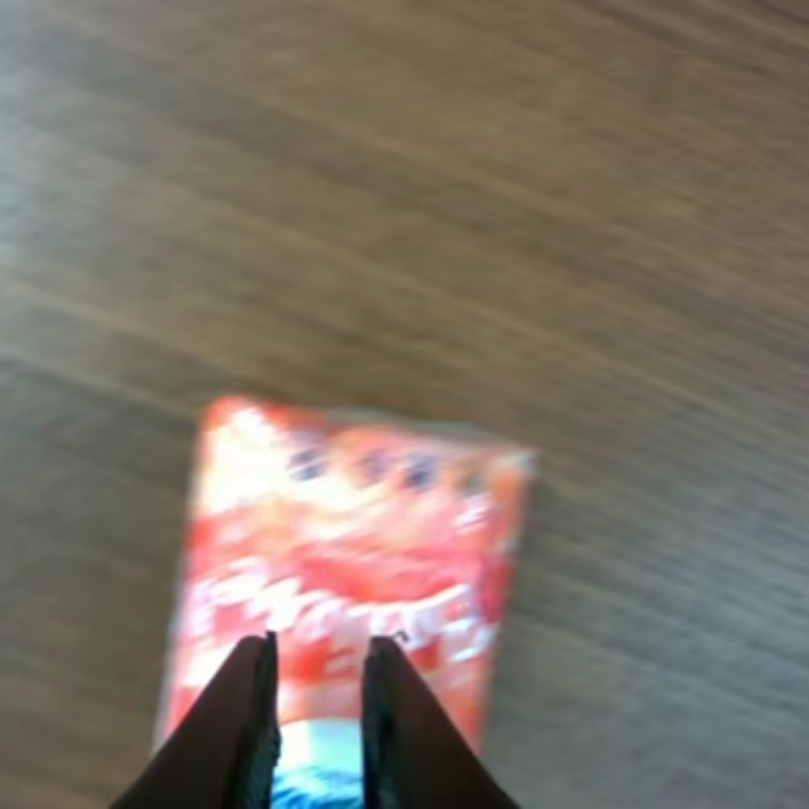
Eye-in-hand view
1. how far to the red packet at 353,506 from the fingertips
Measure in cm. Roughly is fine. Tell me briefly.
Something like 3 cm.
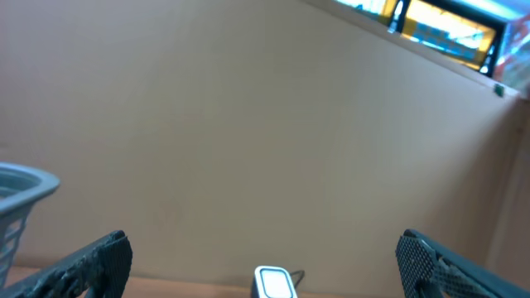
2. how far to the basket at 19,175 from the fingertips
Measure in cm. Roughly is fine. Tell me briefly.
Something like 41 cm.
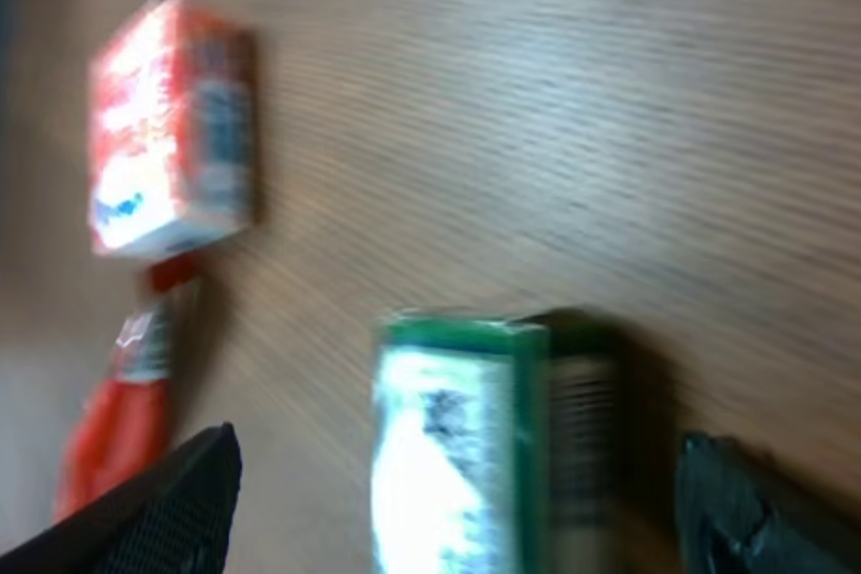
3. how far to the box at 169,126 from the fingertips
Measure in cm. Roughly is fine. Tell me briefly.
Something like 14 cm.
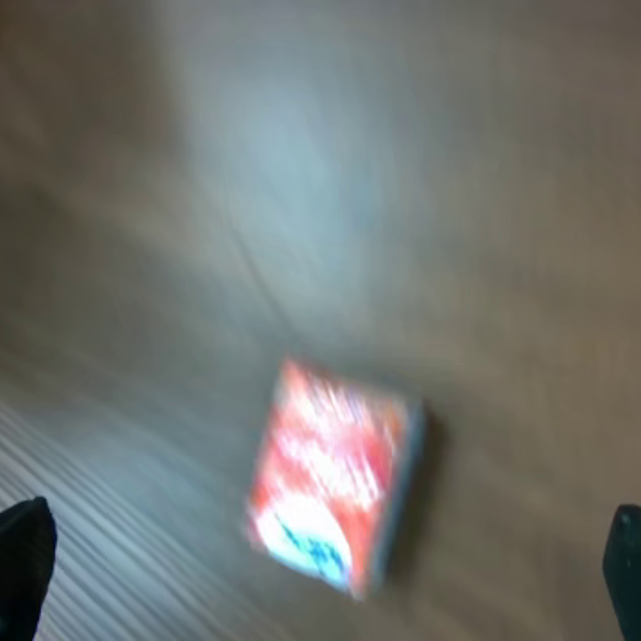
4. how far to the red packet at 344,430 from the fingertips
Measure in cm. Roughly is fine. Tell me briefly.
Something like 12 cm.
